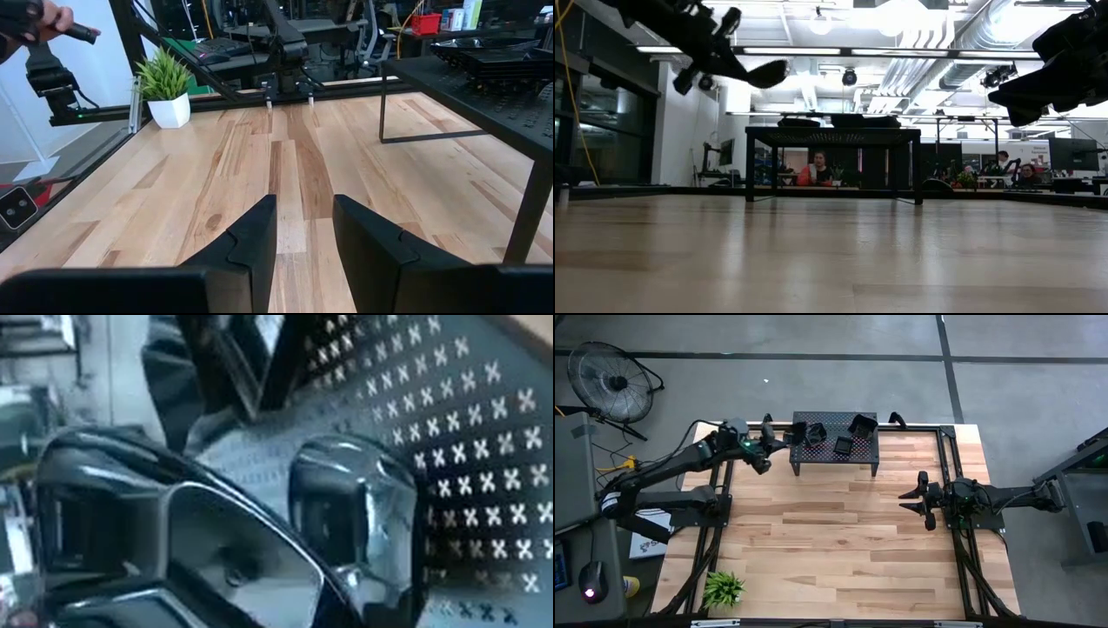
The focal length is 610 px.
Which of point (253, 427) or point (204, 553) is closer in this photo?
point (204, 553)

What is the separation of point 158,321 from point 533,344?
0.259 m

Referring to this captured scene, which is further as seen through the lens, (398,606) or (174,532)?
(398,606)

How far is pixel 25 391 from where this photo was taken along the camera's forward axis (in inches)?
166.36

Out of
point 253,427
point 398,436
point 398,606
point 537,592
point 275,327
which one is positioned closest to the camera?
point 537,592

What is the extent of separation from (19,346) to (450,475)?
4474 millimetres

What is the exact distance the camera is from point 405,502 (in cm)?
22.4

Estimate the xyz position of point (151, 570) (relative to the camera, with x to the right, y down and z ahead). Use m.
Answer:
(-0.029, 0.023, 0.143)

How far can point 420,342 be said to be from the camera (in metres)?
0.217

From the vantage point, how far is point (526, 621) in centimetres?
18.8

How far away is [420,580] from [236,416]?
17.1 centimetres

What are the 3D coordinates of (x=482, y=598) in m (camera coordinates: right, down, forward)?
(0.072, 0.044, 0.205)

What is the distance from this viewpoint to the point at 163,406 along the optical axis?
0.405 metres

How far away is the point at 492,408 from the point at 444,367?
0.025 m

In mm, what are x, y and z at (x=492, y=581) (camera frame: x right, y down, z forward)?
(73, 37, 200)

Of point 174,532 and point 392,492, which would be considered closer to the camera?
point 174,532

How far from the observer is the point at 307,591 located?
0.123m

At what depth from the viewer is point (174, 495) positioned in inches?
5.51

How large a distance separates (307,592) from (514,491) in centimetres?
9.4

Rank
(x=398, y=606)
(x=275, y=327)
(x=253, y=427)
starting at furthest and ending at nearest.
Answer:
(x=253, y=427), (x=275, y=327), (x=398, y=606)

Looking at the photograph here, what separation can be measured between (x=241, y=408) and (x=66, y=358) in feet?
14.066

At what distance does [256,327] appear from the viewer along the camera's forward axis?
296 mm

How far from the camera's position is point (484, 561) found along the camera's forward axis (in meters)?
0.202
